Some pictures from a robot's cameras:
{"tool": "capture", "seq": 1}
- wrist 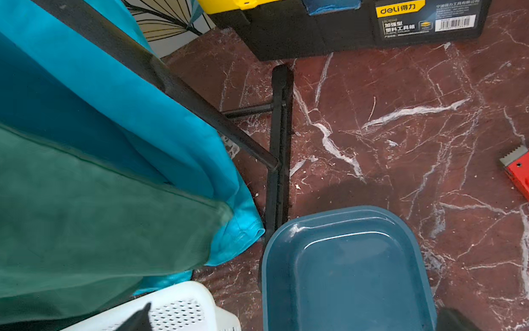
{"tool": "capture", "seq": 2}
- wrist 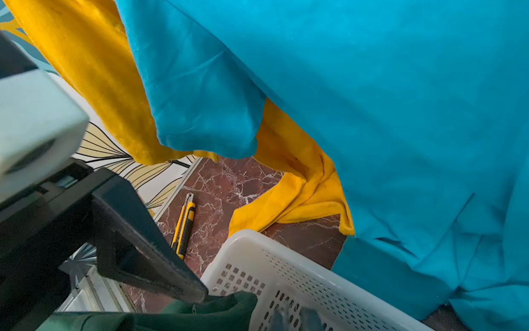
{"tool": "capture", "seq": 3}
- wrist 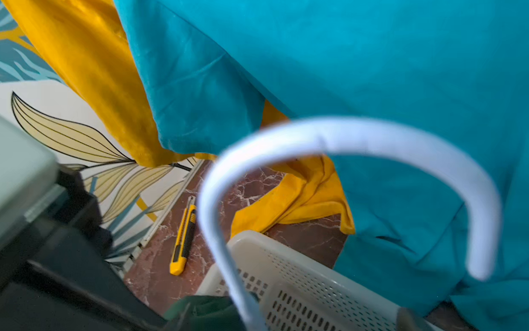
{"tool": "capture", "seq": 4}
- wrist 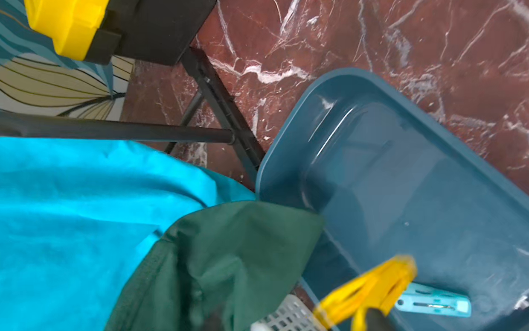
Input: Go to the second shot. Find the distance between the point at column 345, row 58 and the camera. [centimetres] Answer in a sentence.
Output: I'd say 20.4 centimetres.
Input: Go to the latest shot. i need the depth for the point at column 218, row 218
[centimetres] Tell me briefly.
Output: Looks like 26.3 centimetres.
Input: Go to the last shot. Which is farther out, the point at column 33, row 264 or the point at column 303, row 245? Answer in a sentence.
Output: The more distant is the point at column 33, row 264.
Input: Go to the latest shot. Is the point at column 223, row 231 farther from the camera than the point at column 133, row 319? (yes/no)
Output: Yes.
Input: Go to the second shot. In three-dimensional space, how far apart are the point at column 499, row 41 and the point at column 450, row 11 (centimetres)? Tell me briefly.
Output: 3.9 centimetres or so.
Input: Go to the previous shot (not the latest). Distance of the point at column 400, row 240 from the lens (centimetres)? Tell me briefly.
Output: Around 36.7 centimetres.
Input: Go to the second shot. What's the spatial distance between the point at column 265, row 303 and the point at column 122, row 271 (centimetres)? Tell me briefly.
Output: 29.3 centimetres or so.
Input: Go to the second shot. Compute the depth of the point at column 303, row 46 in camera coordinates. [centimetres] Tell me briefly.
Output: Depth: 21.0 centimetres.
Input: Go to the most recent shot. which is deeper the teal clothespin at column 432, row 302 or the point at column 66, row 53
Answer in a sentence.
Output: The point at column 66, row 53, it's more distant.
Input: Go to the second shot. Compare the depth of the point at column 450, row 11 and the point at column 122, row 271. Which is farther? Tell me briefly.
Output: the point at column 122, row 271
